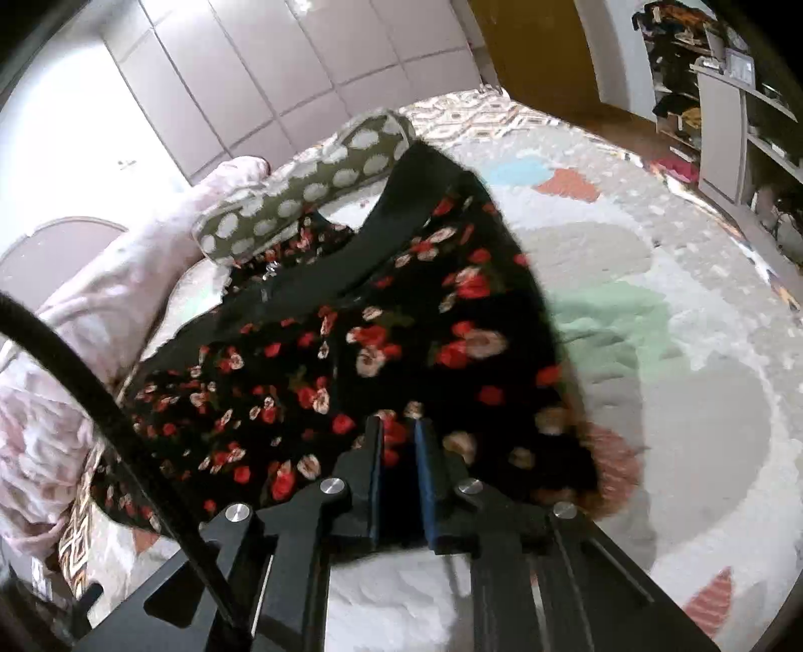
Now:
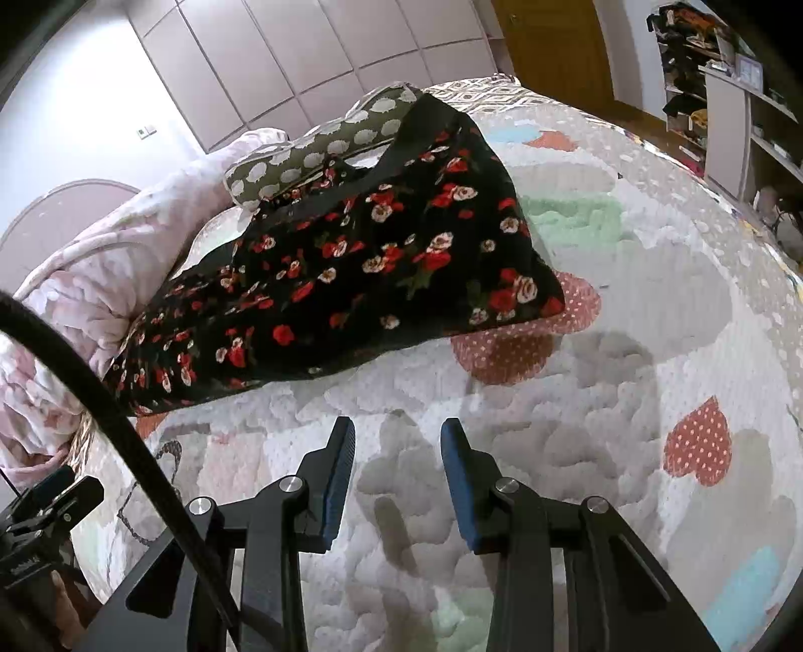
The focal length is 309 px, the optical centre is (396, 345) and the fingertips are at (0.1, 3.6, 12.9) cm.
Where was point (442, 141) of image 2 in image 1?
[444, 216]
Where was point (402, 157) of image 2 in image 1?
[392, 233]
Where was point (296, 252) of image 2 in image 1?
[268, 387]
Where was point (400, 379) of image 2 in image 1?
[408, 574]
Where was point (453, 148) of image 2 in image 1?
[462, 236]
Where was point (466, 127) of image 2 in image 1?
[477, 200]
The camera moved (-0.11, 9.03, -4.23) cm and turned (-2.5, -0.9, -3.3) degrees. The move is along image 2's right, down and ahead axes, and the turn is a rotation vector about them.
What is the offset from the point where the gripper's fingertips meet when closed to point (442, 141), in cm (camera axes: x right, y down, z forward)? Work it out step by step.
Same point in image 1: (444, 216)
Lens distortion: too large to triangulate
Depth ≈ 23.3 cm
Right of the camera ≈ 4.2 cm
Down from the camera ≈ -18.5 cm
From the fingertips = (right, down, depth) − fingertips = (4.2, -18.5, 23.3) − (0.1, 3.6, 12.9) = (4.1, -22.1, 10.4) cm
Between the fingers? no
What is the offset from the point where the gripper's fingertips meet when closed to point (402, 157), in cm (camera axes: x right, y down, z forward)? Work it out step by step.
Same point in image 1: (392, 233)
Lens distortion: too large to triangulate
Depth ≈ 26.2 cm
Right of the camera ≈ 0.6 cm
Down from the camera ≈ -18.4 cm
From the fingertips = (right, down, depth) − fingertips = (0.6, -18.4, 26.2) − (0.1, 3.6, 12.9) = (0.5, -22.0, 13.3) cm
Between the fingers? no
